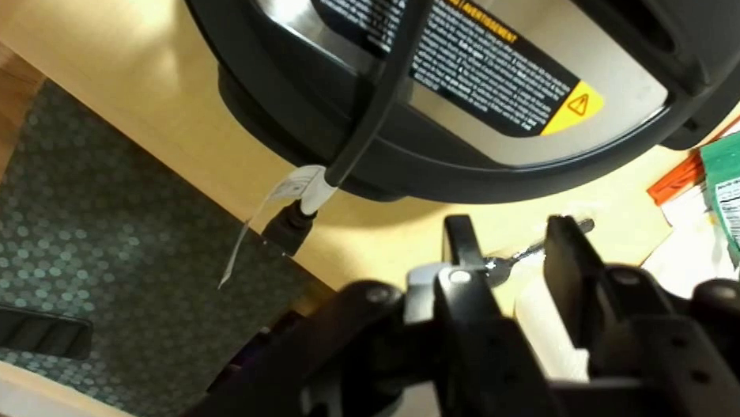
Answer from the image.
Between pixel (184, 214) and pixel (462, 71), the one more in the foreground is pixel (462, 71).
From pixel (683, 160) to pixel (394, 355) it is 0.53 meters.
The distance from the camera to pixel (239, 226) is 0.85 meters.
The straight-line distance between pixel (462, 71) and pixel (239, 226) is 0.67 meters.
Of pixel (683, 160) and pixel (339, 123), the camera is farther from pixel (683, 160).
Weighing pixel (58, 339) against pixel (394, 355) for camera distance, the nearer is pixel (394, 355).
